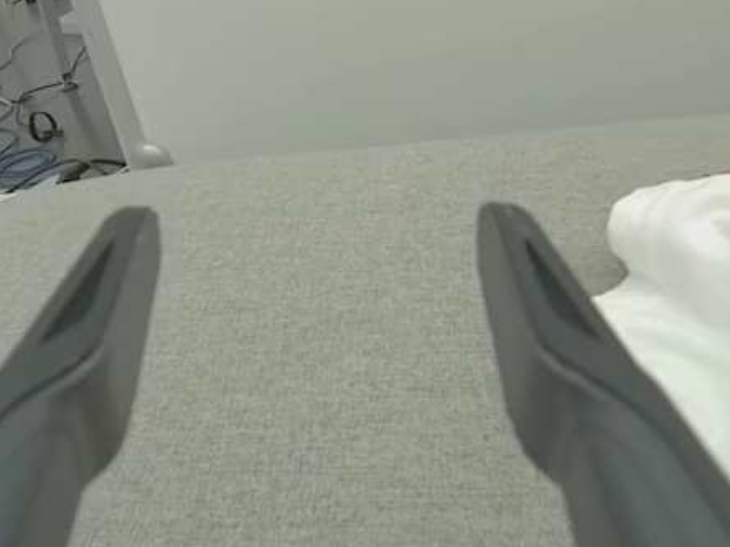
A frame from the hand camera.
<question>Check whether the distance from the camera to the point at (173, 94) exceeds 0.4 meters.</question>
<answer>yes</answer>
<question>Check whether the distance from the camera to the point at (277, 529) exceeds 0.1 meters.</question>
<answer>yes</answer>
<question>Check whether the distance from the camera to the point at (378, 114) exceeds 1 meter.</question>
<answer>no</answer>
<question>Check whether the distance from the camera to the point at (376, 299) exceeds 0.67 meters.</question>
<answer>no</answer>
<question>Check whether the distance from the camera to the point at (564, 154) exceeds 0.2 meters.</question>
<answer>yes</answer>
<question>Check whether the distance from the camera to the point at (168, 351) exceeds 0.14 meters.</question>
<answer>yes</answer>
